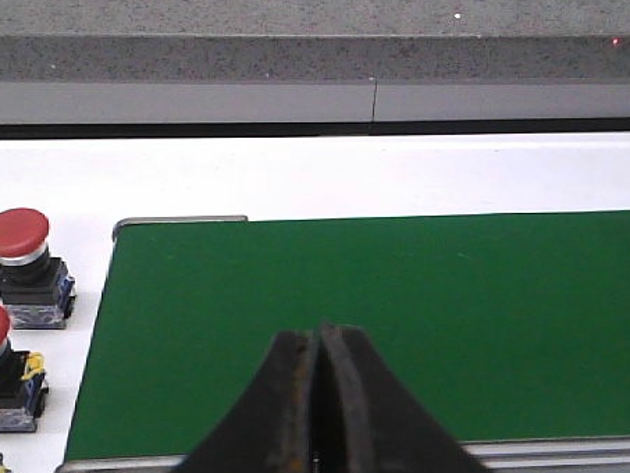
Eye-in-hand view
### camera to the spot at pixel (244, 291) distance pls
37 centimetres

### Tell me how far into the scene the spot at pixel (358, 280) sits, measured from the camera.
38 centimetres

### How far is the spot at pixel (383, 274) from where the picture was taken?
38 centimetres

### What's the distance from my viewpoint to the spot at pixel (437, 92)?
57 centimetres

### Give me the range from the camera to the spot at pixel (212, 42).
52 centimetres

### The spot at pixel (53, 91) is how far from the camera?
55 centimetres

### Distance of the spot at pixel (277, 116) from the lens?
58 centimetres

